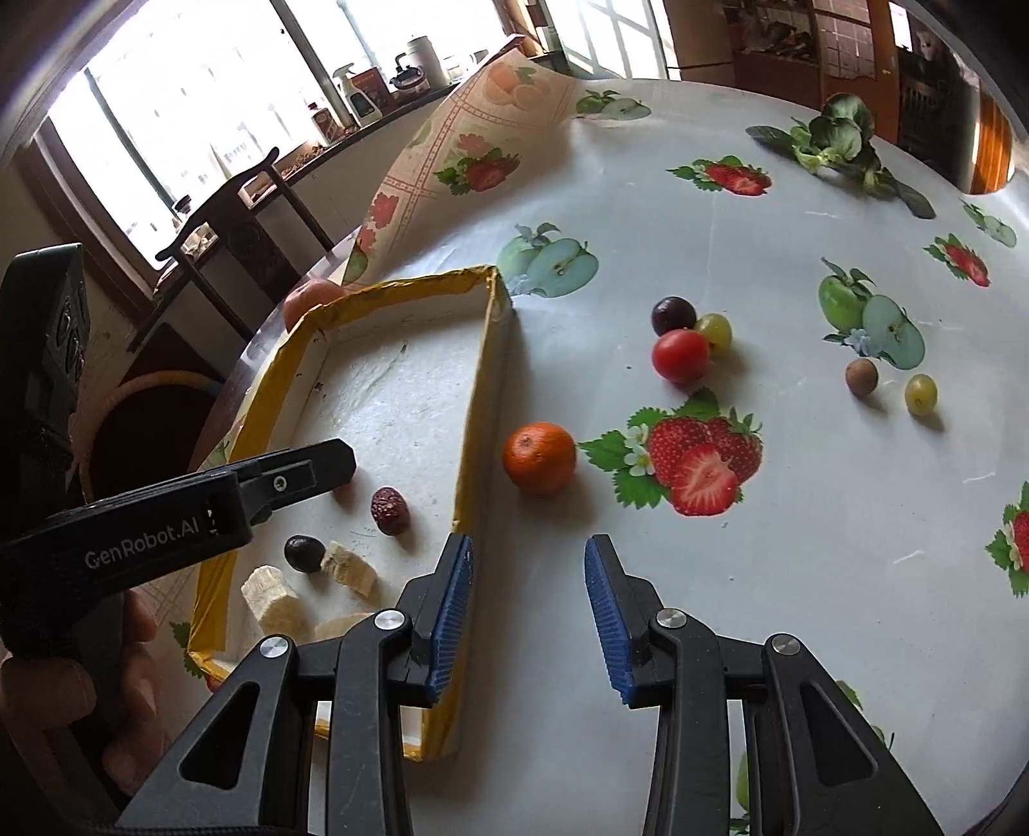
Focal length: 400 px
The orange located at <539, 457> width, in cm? 3.5 cm
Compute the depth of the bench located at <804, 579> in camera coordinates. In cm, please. That's 13.8 cm.
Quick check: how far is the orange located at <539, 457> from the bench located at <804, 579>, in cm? approx 13.8 cm
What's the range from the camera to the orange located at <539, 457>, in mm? It's about 181 mm away.
